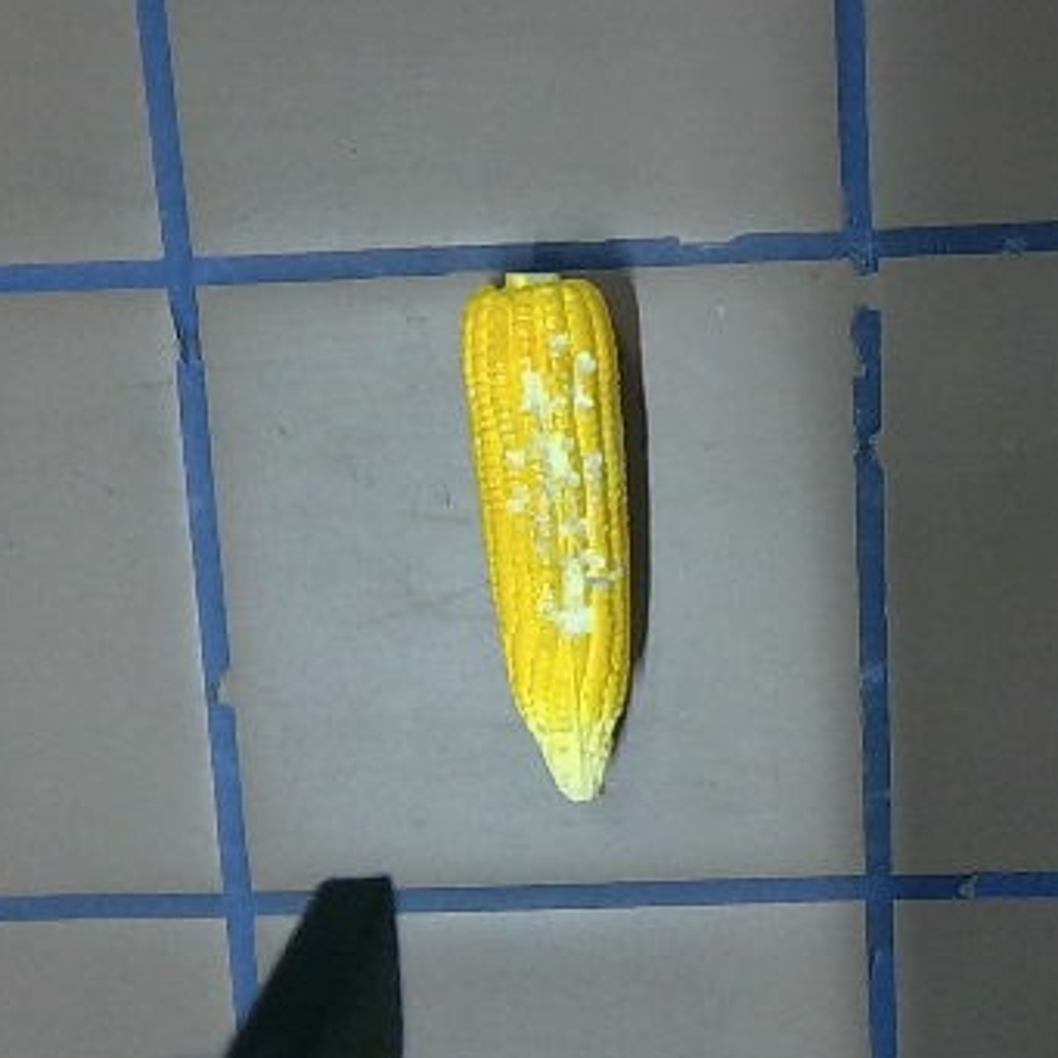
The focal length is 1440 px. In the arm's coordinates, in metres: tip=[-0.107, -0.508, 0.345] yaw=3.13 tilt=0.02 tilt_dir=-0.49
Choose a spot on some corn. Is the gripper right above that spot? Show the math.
Corn: at (541, 383)
Where the gripper would land: (774, 451)
Offset right in the picture: about -0.073 m
Offset up in the picture: about 0.030 m
Picture right, in the arm's axes = (cos(yaw), sin(yaw)) = (cos(3.13), sin(3.13)) = (-1.000, 0.012)
Picture up, in the arm's axes = (-sin(yaw), cos(yaw)) = (-0.012, -1.000)
Move = offset right * picture right + offset up * picture up = -0.073 * (-1.000, 0.012) + 0.030 * (-0.012, -1.000) = (0.073, -0.031) m
Target = tip + move = (-0.107, -0.508) + (0.073, -0.031) = (-0.034, -0.539) m
Distance to move = sqrt(0.073^2 + (-0.031)^2) = 0.079 m
Lined up (within 0.02 m)? 0.079 >= 0.02, so no
